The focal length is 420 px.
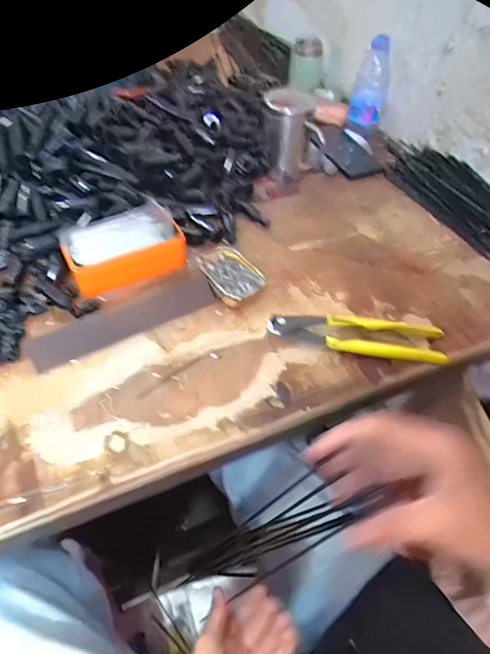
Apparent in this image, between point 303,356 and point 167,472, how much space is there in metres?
0.197

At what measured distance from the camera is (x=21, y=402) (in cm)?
43.3

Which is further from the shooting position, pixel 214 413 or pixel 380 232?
pixel 380 232

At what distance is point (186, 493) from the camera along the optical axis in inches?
44.78

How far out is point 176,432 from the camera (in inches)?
16.50

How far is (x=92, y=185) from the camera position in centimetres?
61.5

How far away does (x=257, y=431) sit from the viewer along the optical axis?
423 millimetres

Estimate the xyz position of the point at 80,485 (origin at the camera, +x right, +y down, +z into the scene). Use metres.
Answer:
(-0.150, 0.145, 0.384)

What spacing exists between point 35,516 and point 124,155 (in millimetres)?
503

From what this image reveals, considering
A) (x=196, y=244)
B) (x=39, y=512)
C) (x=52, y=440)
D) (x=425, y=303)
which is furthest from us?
(x=196, y=244)

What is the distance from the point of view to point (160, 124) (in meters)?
0.728

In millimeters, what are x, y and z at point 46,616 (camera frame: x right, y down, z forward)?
(-184, 268, 389)

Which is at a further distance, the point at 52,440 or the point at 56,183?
the point at 56,183

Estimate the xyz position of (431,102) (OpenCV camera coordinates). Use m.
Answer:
(0.323, -0.389, 0.728)

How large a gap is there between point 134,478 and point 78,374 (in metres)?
0.137

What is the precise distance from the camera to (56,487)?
382 mm

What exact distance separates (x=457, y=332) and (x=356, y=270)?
15.3 centimetres

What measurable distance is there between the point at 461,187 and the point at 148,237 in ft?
1.759

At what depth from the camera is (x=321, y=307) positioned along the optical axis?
1.774 ft

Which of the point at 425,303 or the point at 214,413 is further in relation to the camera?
the point at 425,303

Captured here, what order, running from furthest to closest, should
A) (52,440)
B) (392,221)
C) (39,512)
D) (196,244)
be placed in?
1. (392,221)
2. (196,244)
3. (52,440)
4. (39,512)

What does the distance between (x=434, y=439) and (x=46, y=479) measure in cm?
33.3

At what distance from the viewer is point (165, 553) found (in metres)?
1.091
